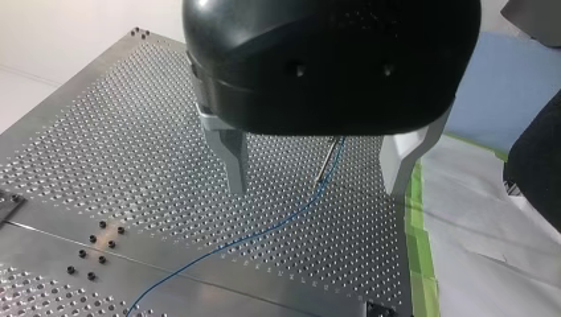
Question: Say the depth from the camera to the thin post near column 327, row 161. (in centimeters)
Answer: 84

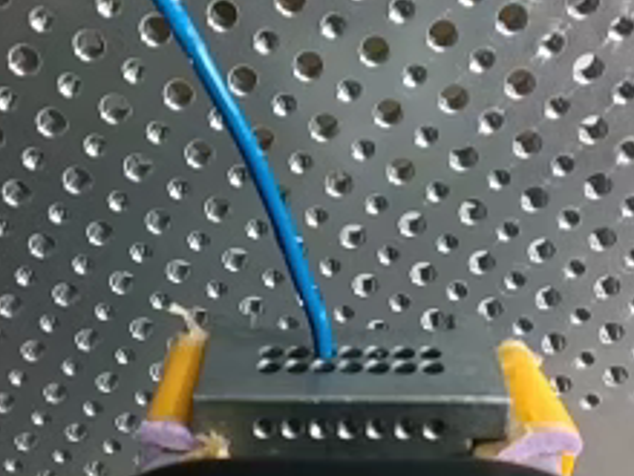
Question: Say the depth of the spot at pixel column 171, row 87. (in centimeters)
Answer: 26

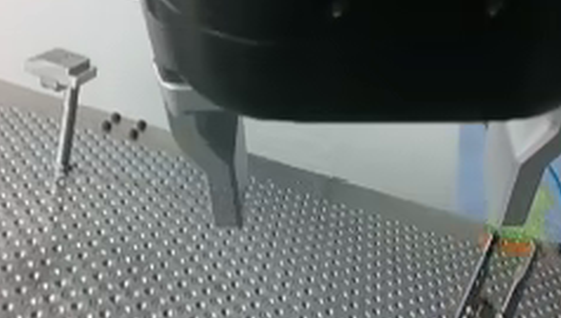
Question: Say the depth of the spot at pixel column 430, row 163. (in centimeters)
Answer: 112

